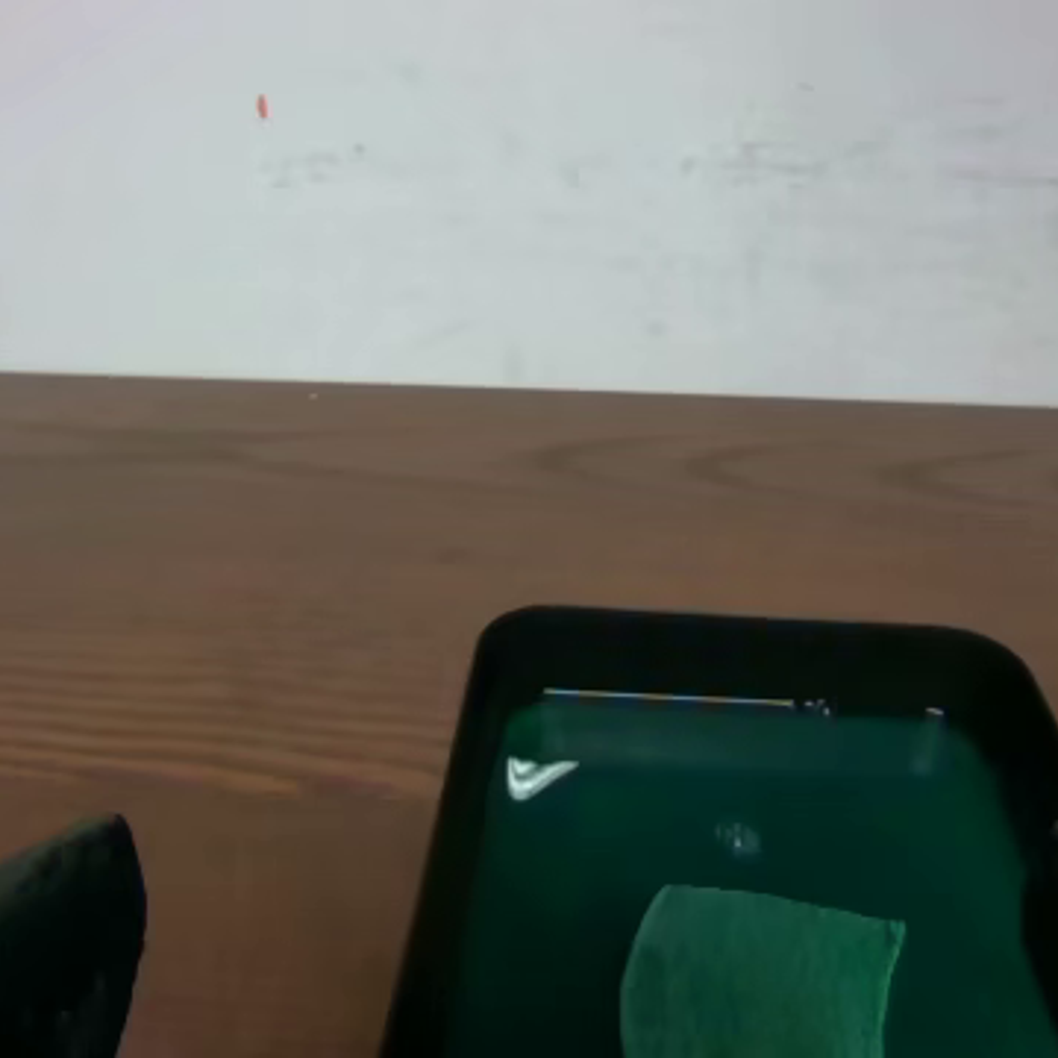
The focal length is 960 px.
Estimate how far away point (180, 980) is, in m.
0.259
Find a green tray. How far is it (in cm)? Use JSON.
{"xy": [756, 721], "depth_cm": 34.7}
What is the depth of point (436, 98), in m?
0.530
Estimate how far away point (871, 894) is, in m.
0.284
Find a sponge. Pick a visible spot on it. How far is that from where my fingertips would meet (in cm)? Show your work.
Where the fingertips would meet: at (576, 868), depth ≈ 9.5 cm
Sponge: at (771, 971), depth ≈ 23.4 cm
Forward = object depth - fingertip depth = 23.4 - 9.5 = 13.9 cm
Right of the fingertips ≈ 4.7 cm
Down from the fingertips ≈ 7.5 cm
Distance = √(forward² + right² + down²) = √(13.9² + 4.7² + 7.5²) = 16.5 cm
